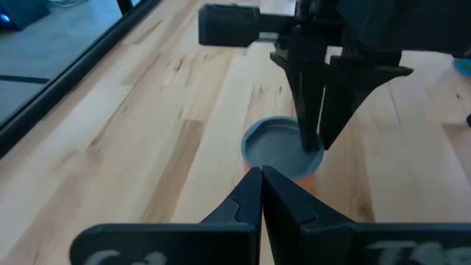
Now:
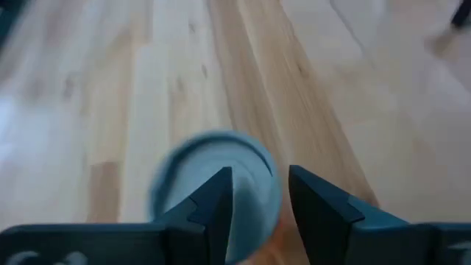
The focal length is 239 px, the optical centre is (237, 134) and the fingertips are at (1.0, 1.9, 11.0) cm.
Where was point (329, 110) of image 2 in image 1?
[359, 142]
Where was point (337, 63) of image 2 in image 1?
[376, 117]
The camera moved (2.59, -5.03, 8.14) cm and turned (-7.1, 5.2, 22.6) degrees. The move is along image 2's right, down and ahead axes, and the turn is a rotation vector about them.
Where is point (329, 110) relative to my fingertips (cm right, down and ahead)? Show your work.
Same point in image 1: (359, 142)
Lens distortion: small
Without the rotation = (359, 142) rotated by (7.1, -5.2, -22.6) degrees = (323, 71)
Parallax in y = 71 - 110 = -39 px
Pixels from centre = 71 - 134 = -63 px
Depth = (focal length * move down - pixels from centre * move ahead) / parallax = (239 * (-5.03) - (-63) * 8.14) / (-39) = (-1202.17 - (-512.82)) / (-39) = -689.35 / (-39) = 17.7 cm
Right of the camera = (x - centre x) * depth / focal length = (329 - 237) * 17.7 / 239 = 6.8 cm
Down from the camera = (y - centre y) * depth / focal length = (110 - 134) * 17.7 / 239 = -1.8 cm
From the fingertips = (right, down, depth) - fingertips = (6.8, -1.8, 17.7) - (1.0, 1.9, 11.0) = (5.8, -3.7, 6.7) cm
Is that point where the fingertips would close? no
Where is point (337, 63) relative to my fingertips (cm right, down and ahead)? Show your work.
Same point in image 1: (376, 117)
Lens distortion: small
Without the rotation = (376, 117) rotated by (7.1, -5.2, -22.6) degrees = (330, 41)
Parallax in y = 41 - 63 = -22 px
Pixels from centre = 41 - 134 = -93 px
Depth = (focal length * move down - pixels from centre * move ahead) / parallax = (239 * (-5.03) - (-93) * 8.14) / (-22) = (-1202.17 - (-757.02)) / (-22) = -445.15 / (-22) = 20.2 cm
Right of the camera = (x - centre x) * depth / focal length = (337 - 237) * 20.2 / 239 = 8.5 cm
Down from the camera = (y - centre y) * depth / focal length = (63 - 134) * 20.2 / 239 = -6.0 cm
From the fingertips = (right, down, depth) - fingertips = (8.5, -6.0, 20.2) - (1.0, 1.9, 11.0) = (7.5, -7.9, 9.2) cm
Is that point where the fingertips would close? no
